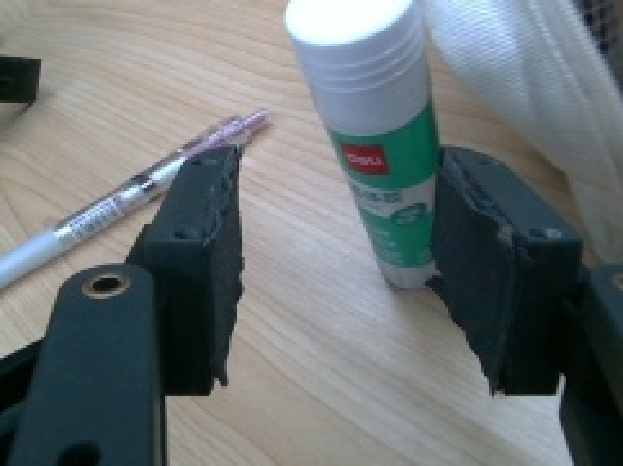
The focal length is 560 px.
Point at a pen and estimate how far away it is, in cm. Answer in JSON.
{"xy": [106, 207], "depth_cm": 22.0}
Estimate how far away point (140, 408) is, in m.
0.051
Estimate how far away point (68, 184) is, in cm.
25.0
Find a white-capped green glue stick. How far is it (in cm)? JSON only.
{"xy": [371, 119], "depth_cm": 11.4}
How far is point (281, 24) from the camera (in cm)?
27.9
